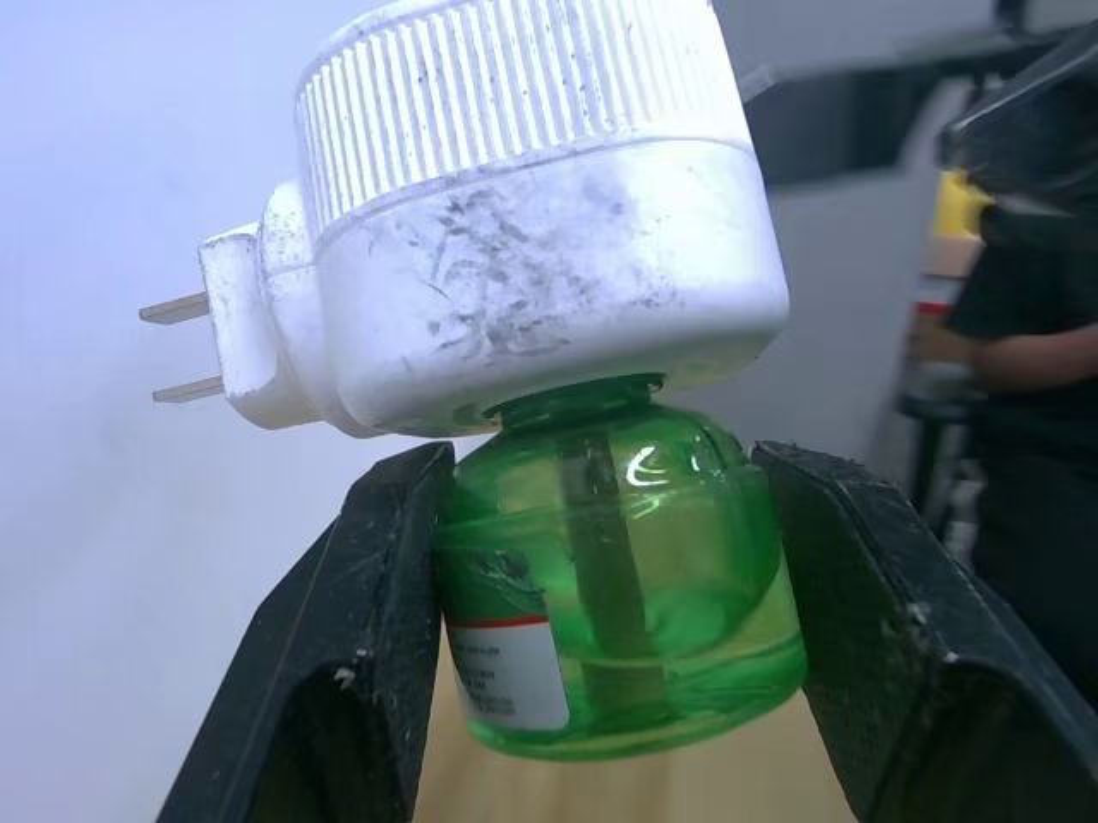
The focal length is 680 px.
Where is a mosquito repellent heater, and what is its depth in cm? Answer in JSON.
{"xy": [513, 222], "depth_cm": 6.6}
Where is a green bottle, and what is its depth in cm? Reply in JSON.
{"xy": [621, 583], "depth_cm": 7.1}
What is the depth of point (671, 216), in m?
0.07
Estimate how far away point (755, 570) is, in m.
0.07
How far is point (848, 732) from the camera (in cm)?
6.9
